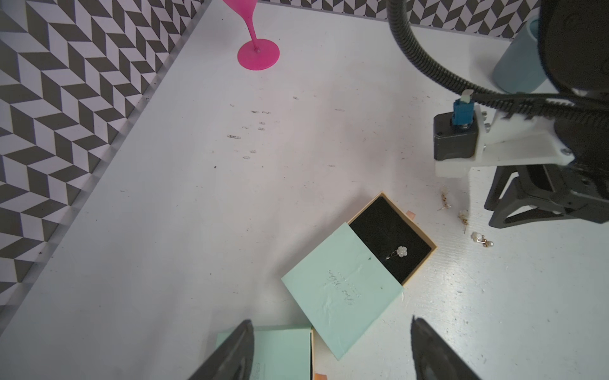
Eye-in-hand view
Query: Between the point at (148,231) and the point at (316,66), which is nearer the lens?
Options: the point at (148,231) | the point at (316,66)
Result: the point at (148,231)
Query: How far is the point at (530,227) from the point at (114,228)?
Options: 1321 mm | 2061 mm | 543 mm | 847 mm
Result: 543 mm
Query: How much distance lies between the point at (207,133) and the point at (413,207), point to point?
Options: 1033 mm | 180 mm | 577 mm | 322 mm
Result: 322 mm
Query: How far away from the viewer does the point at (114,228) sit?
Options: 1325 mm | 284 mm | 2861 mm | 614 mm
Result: 284 mm
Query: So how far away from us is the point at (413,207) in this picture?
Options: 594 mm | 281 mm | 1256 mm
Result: 281 mm
